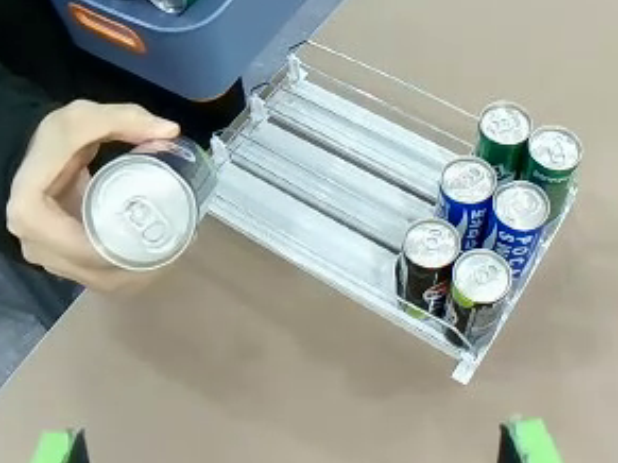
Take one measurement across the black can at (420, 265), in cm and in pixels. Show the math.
Real size ≈ 4.9 cm
Edge pixels: (398, 260), (451, 274)
Size in the image = √((451 - 398)² + (274 - 260)²) = 55 px
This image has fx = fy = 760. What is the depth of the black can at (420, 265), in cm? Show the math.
Distance = focal length × real size / size in the image = 760 × 4.9 / 55 = 67.7 cm
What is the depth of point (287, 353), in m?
0.75
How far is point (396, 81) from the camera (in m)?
0.92
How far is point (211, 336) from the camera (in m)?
0.77
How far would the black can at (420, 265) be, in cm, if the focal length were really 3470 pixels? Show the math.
Distance = focal length × real size / size in the image = 3470 × 4.9 / 55 = 309.1 cm
